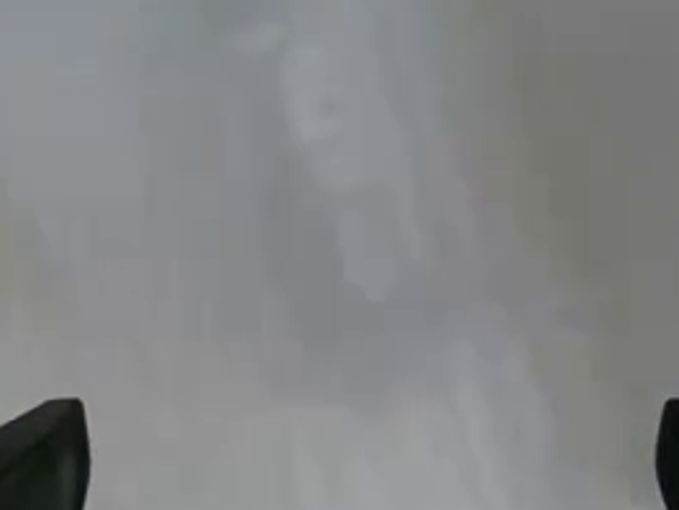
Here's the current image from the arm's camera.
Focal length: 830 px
| the surface at (603, 111) observed depth (inches) | 16.2 |
| camera range to the surface at (475, 447) (inches) | 13.1 |
| sensor-to-surface at (518, 324) distance (inches) | 14.1 |
| the surface at (62, 206) camera distance (inches) | 14.4 |
| the surface at (234, 142) observed depth (inches) | 15.3 |
| distance from camera to the surface at (347, 506) (inches) | 12.5 |
| the surface at (580, 129) camera depth (inches) | 16.0 |
